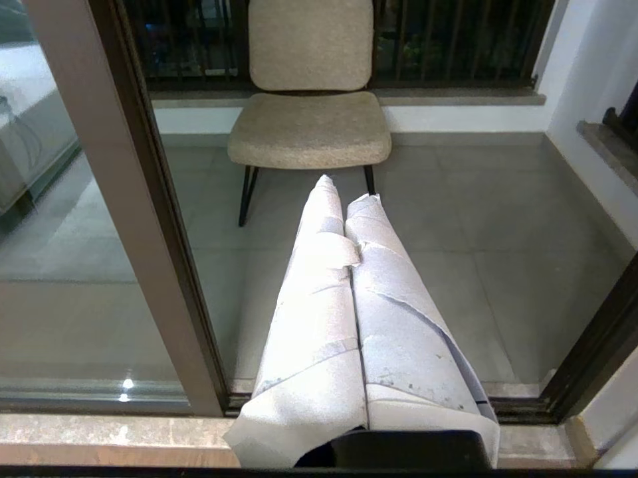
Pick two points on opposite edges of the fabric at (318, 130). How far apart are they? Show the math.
Actual span ≈ 60.8 cm
Edges: (231, 132), (388, 130)
Span in the image = √((388 - 231)² + (132 - 130)²) = 157 px
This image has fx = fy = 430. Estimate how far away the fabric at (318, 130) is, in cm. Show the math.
Depth = focal length · actual span / span in the image = 430 · 60.8 / 157 = 166.5 cm
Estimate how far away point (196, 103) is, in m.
2.217
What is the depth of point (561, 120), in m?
2.053
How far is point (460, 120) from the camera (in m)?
2.213
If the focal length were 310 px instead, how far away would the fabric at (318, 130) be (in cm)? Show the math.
Depth = focal length · actual span / span in the image = 310 · 60.8 / 157 = 120.1 cm
